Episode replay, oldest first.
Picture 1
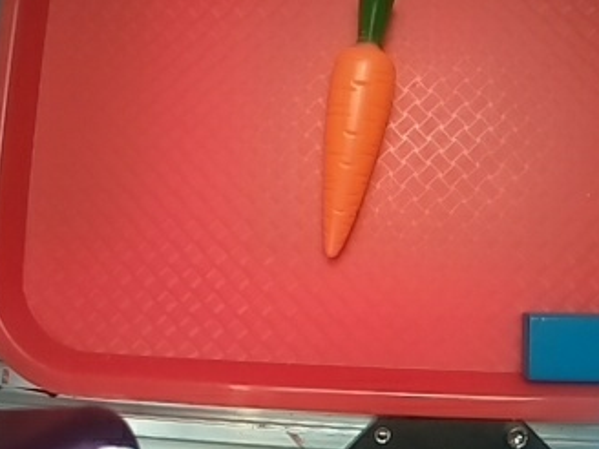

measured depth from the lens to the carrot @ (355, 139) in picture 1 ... 11.2 in
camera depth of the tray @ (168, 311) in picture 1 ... 11.9 in
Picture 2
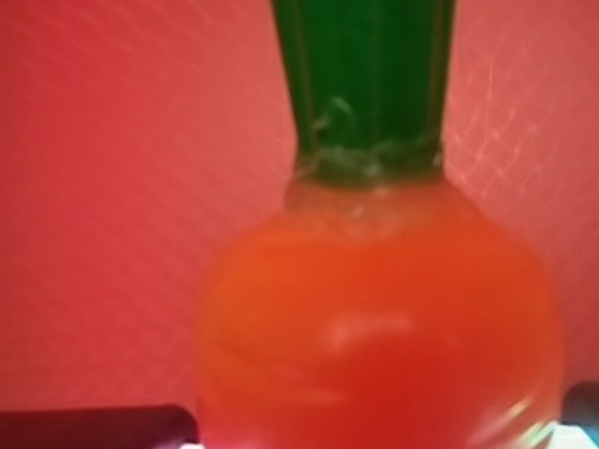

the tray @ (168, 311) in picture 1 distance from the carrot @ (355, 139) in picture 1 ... 4.9 in
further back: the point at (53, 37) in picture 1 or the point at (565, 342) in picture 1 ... The point at (53, 37) in picture 1
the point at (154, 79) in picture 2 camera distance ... 8.1 in
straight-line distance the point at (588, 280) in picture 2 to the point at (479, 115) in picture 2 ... 2.5 in
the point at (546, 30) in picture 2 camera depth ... 7.3 in
